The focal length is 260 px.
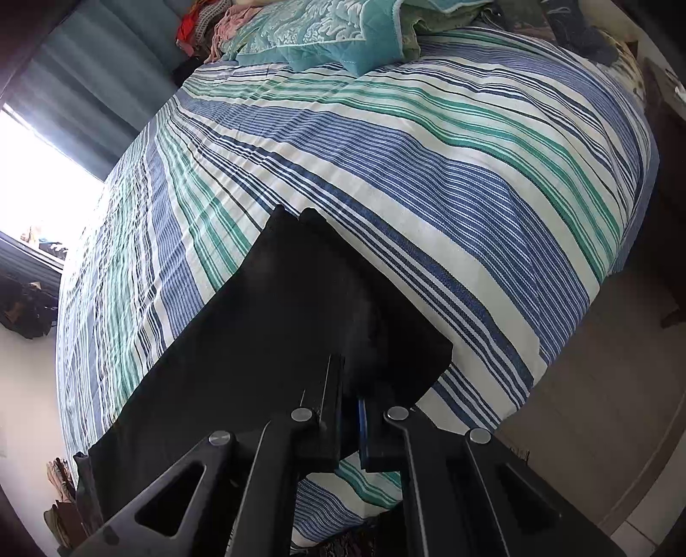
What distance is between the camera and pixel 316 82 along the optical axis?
265 mm

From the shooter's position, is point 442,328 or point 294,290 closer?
point 442,328

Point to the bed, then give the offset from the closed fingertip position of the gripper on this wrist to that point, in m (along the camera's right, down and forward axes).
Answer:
(428, 171), offset (0.051, -0.116, 0.021)

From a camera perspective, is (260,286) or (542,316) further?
(260,286)

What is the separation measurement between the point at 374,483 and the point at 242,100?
559mm

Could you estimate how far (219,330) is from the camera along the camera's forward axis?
167mm

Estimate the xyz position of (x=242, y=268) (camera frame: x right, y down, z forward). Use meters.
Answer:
(-0.073, -0.018, 0.174)

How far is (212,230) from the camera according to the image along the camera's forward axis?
0.229 m

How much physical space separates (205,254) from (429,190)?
7.86 inches

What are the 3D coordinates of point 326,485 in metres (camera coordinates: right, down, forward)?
(-0.012, 0.115, 0.129)

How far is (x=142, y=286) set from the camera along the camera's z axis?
28.1 centimetres

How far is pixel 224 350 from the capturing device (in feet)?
0.526

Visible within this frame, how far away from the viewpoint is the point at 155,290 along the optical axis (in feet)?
0.837

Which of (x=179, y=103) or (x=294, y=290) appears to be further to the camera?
(x=179, y=103)

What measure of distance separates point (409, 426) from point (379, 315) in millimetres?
64

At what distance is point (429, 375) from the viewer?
0.115 metres

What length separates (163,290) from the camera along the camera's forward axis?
0.237m

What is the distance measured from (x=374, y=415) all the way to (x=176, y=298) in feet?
0.760
